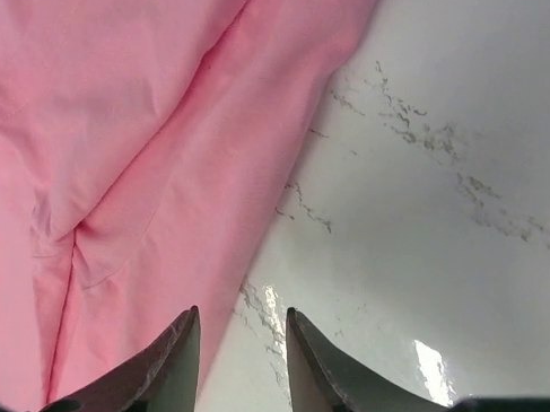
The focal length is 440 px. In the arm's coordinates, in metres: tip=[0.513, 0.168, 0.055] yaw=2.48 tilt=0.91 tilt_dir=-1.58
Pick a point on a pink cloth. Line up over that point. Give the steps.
Pink cloth: at (145, 112)
Going straight down, the gripper lands at: (297, 298)
Gap right in the picture ≈ -0.065 m
Gap up in the picture ≈ 0.076 m
Picture right, in the arm's axes = (cos(yaw), sin(yaw)) = (cos(2.48), sin(2.48)) = (-0.789, 0.614)
Picture up, in the arm's axes = (-sin(yaw), cos(yaw)) = (-0.614, -0.789)
Move = gap right × picture right + gap up × picture up = -0.065 × (-0.789, 0.614) + 0.076 × (-0.614, -0.789) = (0.005, -0.100) m
Target = tip + move = (0.513, 0.168) + (0.005, -0.100) = (0.518, 0.068) m
Length of the move = √(0.005² + (-0.100)²) = 0.100 m
Lined up before the move (within 0.02 m)? 0.100 ≥ 0.02, so no
